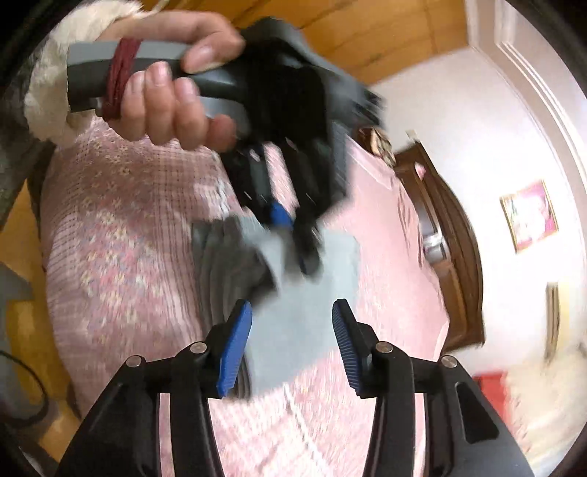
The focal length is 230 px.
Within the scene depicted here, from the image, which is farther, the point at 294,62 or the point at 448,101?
the point at 448,101

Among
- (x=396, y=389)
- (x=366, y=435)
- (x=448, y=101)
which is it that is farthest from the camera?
(x=448, y=101)

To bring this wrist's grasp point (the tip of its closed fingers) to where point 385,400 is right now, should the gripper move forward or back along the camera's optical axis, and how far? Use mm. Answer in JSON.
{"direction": "back", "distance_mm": 72}

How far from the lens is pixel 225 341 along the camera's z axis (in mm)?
80

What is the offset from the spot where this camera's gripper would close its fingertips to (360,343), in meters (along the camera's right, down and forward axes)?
(0.029, 0.007, -0.038)

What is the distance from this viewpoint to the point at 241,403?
0.16 m

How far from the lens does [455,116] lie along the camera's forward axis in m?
1.87

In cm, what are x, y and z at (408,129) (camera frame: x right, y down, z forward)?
(144.9, -148.7, 225.1)

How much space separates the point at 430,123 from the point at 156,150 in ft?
9.93

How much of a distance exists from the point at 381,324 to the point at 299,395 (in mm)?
282

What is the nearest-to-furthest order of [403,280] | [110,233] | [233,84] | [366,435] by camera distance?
[233,84], [110,233], [366,435], [403,280]

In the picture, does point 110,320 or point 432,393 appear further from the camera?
point 110,320

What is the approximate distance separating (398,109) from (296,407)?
3.20 metres

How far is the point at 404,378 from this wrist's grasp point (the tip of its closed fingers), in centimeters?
7.6

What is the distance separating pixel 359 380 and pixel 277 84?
0.14m

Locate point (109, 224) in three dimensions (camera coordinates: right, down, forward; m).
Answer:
(-0.142, -0.019, 0.131)

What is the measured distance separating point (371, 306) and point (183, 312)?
366 millimetres

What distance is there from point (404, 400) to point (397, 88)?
3417 millimetres

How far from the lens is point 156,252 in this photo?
0.16 metres

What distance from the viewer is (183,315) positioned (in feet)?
0.52

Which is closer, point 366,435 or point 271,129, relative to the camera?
point 271,129

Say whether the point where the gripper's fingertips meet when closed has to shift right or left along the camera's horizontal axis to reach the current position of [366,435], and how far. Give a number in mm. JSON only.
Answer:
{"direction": "right", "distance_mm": 122}

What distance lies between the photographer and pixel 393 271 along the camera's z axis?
0.62m

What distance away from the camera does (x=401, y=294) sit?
0.62m

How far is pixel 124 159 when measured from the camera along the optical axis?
152mm

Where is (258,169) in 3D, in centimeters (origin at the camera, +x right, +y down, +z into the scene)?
(-2.1, -4.9, 13.1)

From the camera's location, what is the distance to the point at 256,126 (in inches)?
4.16
